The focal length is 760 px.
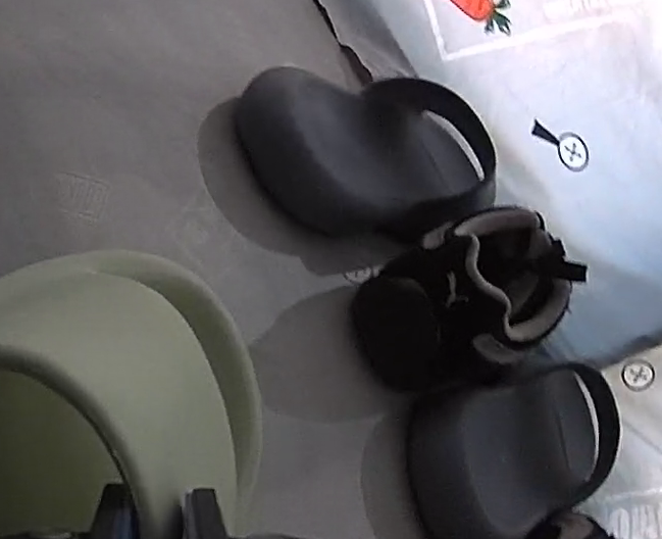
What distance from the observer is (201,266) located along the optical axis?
1.074 feet

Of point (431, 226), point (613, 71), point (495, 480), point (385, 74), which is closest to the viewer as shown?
point (495, 480)

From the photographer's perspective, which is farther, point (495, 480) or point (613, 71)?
point (613, 71)

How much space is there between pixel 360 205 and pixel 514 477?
0.18 metres

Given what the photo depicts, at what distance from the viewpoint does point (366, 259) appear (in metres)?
0.45

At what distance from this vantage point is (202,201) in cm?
34.9

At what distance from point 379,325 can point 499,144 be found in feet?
0.87

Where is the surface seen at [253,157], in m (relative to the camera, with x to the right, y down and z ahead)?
(-0.039, -0.057, 0.389)

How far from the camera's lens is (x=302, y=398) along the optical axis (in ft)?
1.14

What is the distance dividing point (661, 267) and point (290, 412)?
0.36 m

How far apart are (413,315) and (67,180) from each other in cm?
18.5

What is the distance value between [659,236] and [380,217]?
25.4 centimetres

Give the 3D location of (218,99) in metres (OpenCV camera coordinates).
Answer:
(-0.058, -0.091, 0.399)

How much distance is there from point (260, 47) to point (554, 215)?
26.9 cm

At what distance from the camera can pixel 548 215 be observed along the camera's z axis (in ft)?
1.94

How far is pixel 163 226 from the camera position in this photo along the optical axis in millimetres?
318

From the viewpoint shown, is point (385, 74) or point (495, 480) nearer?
point (495, 480)

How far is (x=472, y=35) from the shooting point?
0.58 meters

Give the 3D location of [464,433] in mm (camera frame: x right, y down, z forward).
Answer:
(72, 84, 392)

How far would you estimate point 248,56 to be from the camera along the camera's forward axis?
449 millimetres

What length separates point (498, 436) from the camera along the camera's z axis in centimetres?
43.1

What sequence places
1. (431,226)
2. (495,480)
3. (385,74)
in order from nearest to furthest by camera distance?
(495,480) → (431,226) → (385,74)
